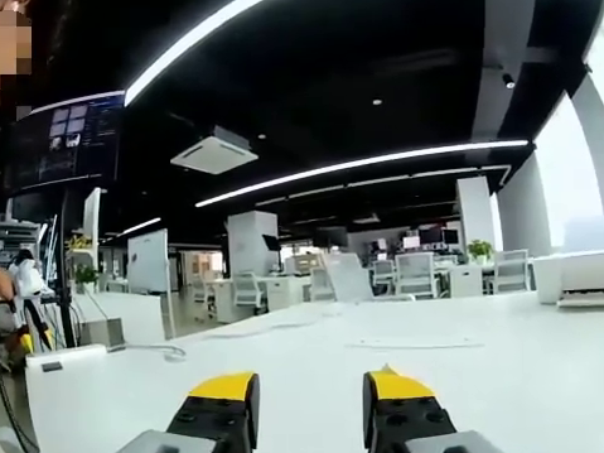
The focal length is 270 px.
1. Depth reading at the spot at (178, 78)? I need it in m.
approximately 2.17 m
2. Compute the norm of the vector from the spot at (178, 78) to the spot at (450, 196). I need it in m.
approximately 5.46 m
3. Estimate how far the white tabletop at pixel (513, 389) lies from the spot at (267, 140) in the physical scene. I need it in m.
approximately 3.80 m
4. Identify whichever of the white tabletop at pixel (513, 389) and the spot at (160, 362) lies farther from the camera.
the spot at (160, 362)
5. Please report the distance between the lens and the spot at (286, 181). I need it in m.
approximately 4.64 m
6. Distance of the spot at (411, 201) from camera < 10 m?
yes
